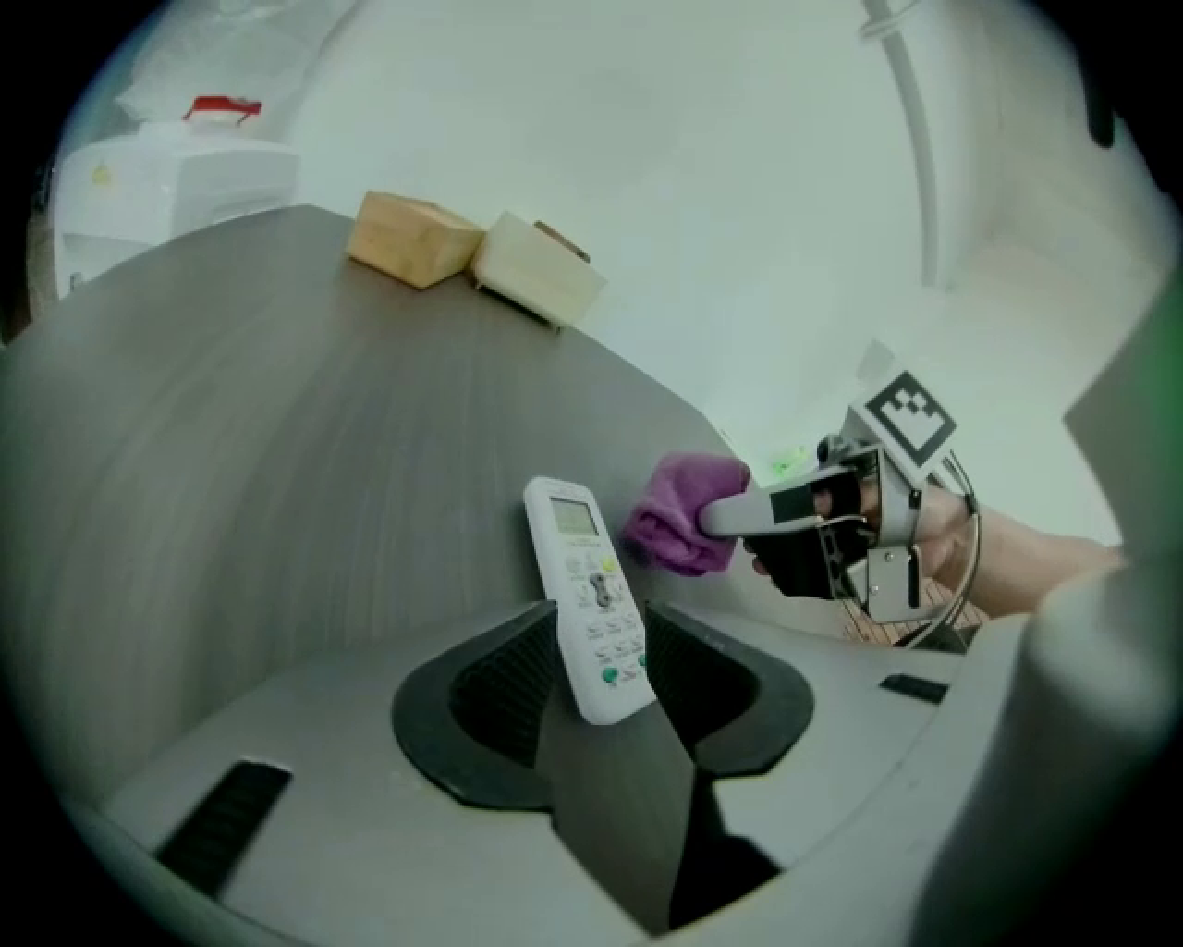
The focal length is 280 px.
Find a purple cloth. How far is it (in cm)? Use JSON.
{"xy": [688, 481], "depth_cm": 20.1}
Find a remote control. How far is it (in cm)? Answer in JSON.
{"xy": [601, 633], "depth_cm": 11.8}
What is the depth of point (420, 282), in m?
0.267
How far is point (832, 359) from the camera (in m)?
0.988
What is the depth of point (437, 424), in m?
0.167
